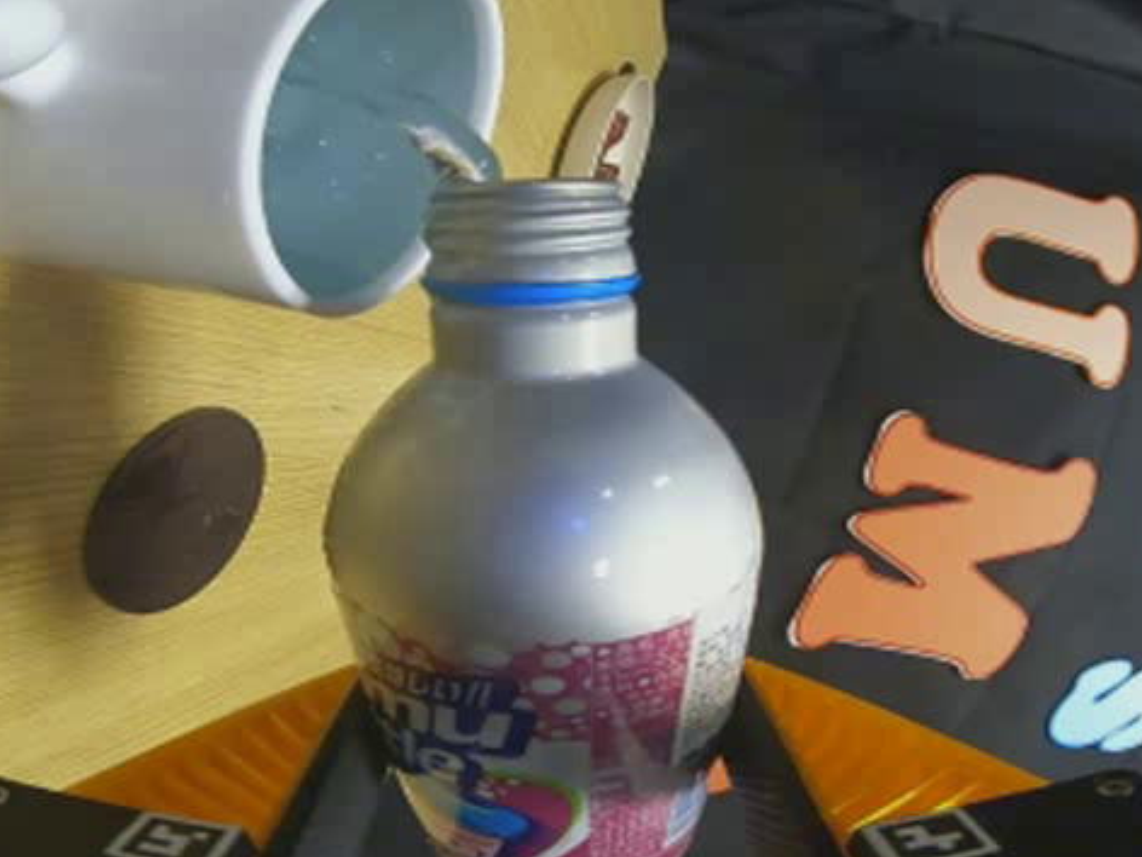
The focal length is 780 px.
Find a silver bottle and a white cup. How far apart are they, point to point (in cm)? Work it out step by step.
Silver bottle: at (545, 531), depth ~ 9.5 cm
White cup: at (127, 114), depth ~ 8.5 cm
Gap across the image ~ 8.1 cm
Depth gap = 9.5 - 8.5 = 1.0 cm
Straight-line distance = sqrt(gap across the image**2 + depth gap**2) = sqrt(8.1**2 + 1.0**2) = 8.2 cm
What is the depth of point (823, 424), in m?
0.773
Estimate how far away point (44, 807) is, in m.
0.069
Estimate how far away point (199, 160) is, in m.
0.087
